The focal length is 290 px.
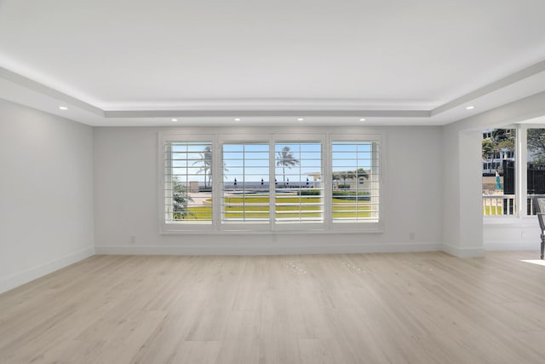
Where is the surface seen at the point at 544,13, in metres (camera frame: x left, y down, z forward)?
(-1.86, -1.15, 2.01)

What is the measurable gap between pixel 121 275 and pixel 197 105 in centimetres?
257

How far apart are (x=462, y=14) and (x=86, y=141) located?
17.0 ft

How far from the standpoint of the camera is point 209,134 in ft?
16.3

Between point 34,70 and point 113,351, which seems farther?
point 34,70

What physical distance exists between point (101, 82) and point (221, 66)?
1.52 metres

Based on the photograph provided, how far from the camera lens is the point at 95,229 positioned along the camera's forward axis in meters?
4.96

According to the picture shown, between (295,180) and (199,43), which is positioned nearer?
(199,43)

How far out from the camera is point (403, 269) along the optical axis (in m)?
4.07

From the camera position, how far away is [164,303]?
9.82ft

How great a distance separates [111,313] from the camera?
2.78m

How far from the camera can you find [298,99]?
406 centimetres

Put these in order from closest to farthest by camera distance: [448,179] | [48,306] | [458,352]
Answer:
[458,352] < [48,306] < [448,179]

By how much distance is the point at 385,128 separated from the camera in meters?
5.04

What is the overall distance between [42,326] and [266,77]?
10.4 ft

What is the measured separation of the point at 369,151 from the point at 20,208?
5.02m

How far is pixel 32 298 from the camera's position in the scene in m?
3.13

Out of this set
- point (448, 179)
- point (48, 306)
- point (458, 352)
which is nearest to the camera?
point (458, 352)

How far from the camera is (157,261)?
15.0 ft

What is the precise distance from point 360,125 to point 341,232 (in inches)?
72.6

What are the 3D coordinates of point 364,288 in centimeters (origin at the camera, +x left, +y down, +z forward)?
(-107, 123, 338)

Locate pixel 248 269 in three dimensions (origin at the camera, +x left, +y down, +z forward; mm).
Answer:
(341, 1231, 4113)

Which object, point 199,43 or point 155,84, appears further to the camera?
point 155,84
